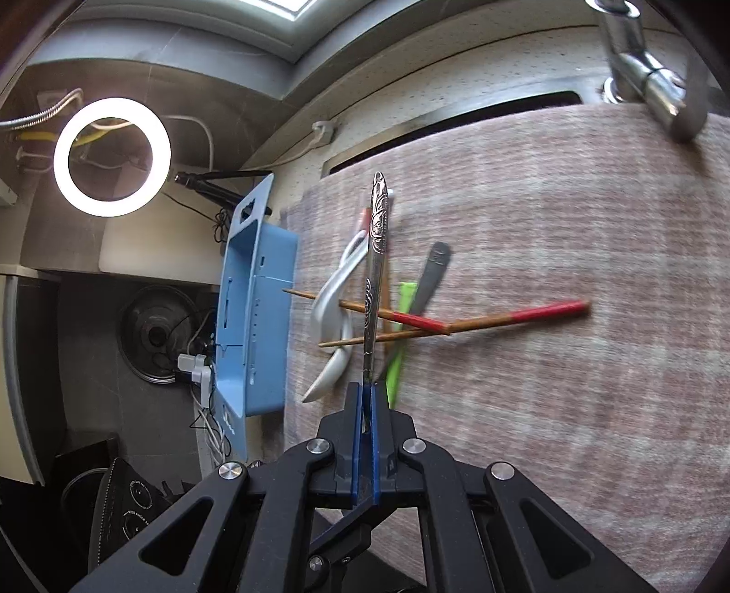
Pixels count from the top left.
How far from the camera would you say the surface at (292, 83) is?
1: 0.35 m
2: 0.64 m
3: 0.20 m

1: 0.35 m

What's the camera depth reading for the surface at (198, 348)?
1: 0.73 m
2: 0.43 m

1: 0.73 m

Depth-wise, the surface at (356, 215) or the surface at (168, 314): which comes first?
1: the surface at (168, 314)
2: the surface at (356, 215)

2: the surface at (356, 215)

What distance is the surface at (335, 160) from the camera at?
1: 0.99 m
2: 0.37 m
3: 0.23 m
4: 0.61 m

2: 0.37 m

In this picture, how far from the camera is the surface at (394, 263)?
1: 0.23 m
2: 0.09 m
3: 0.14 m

1: 0.23 m

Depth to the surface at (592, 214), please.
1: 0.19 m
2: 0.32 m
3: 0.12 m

3: 0.12 m

